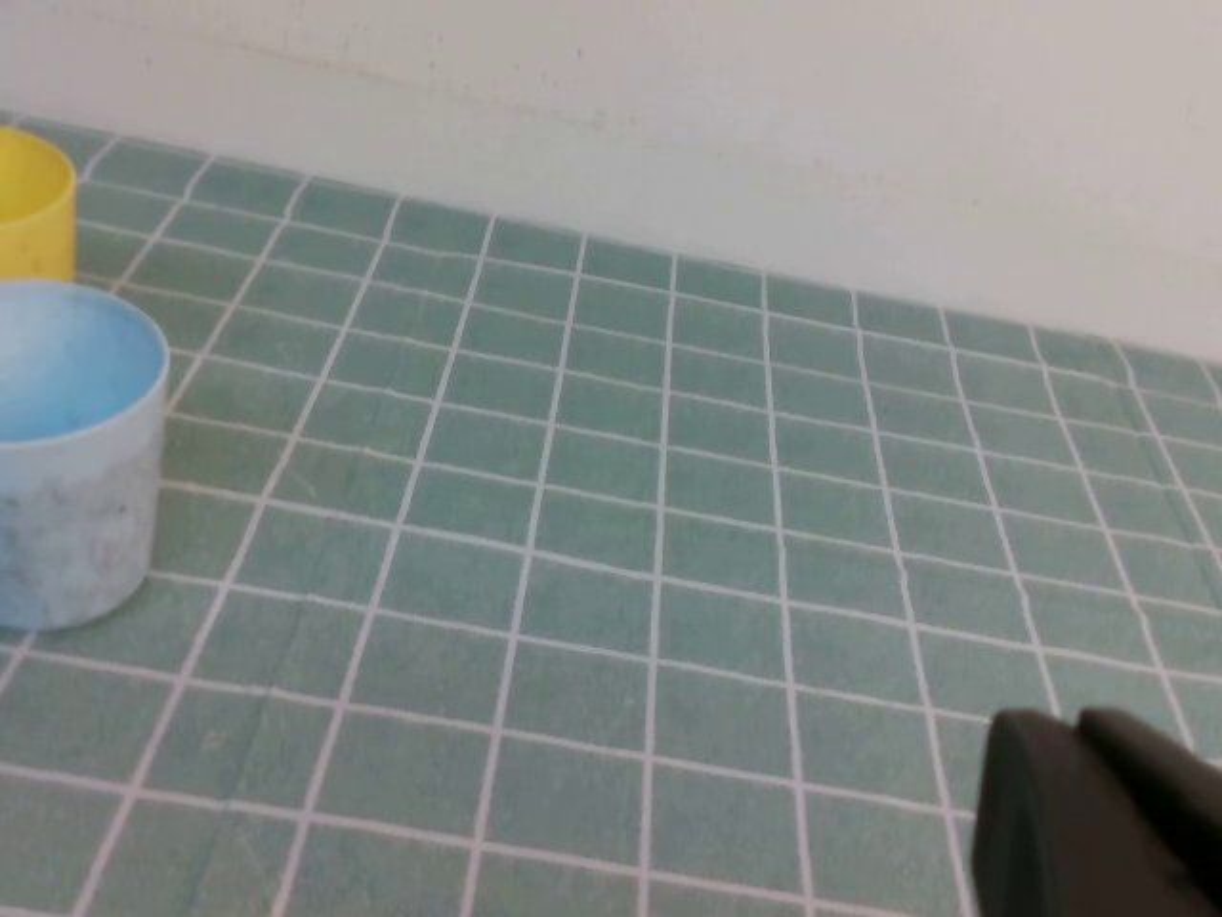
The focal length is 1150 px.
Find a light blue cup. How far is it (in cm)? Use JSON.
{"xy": [67, 449], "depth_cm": 31.1}
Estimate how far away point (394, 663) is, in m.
0.385
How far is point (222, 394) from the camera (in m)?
0.471
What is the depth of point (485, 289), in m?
0.566
